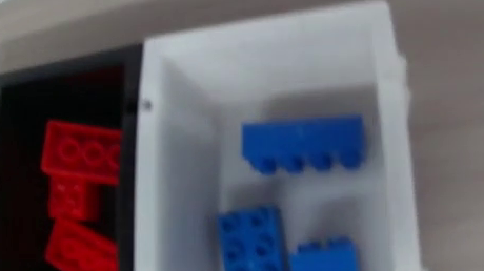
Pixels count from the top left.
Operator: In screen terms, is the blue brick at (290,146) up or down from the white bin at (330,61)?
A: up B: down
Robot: B
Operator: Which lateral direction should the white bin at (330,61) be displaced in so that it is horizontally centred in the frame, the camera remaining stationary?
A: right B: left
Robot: B
